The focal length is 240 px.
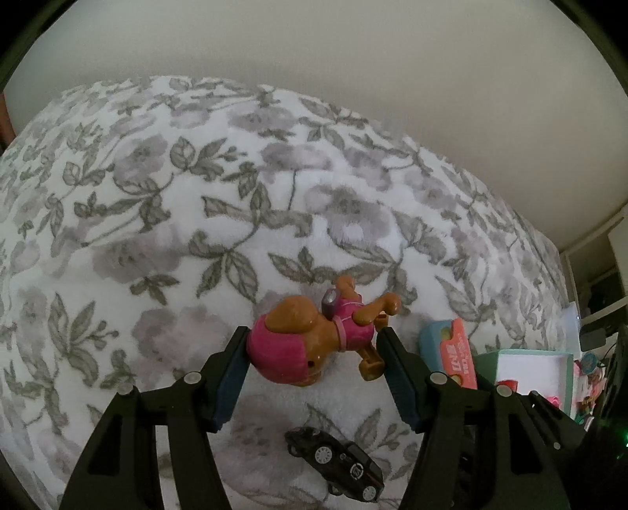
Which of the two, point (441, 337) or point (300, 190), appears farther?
point (300, 190)

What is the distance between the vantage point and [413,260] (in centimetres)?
19.5

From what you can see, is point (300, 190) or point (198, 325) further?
point (300, 190)

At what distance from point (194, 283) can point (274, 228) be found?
66 mm

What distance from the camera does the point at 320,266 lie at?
0.170 m

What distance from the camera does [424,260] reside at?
0.651ft

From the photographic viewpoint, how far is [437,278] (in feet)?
0.640

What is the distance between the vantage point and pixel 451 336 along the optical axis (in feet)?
0.494

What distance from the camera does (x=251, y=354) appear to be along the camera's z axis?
98 mm

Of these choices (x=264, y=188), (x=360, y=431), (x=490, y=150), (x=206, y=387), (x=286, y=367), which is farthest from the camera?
(x=490, y=150)

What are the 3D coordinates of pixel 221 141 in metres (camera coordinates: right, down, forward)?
(-0.089, -0.124, 0.198)

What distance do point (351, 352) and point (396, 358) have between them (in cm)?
6.5

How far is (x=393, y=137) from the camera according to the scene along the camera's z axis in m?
0.271

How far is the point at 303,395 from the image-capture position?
13.5cm

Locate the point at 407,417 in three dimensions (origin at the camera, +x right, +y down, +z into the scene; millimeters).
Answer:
(33, 52, 68)

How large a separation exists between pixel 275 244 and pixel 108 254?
12.6 centimetres

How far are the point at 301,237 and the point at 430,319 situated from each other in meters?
0.123

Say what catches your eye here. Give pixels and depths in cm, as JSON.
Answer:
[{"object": "black toy car", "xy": [338, 465], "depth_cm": 9.6}, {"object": "toy dog", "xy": [314, 341], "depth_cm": 9.6}, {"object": "floral blanket", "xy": [165, 220], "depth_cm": 15.4}]
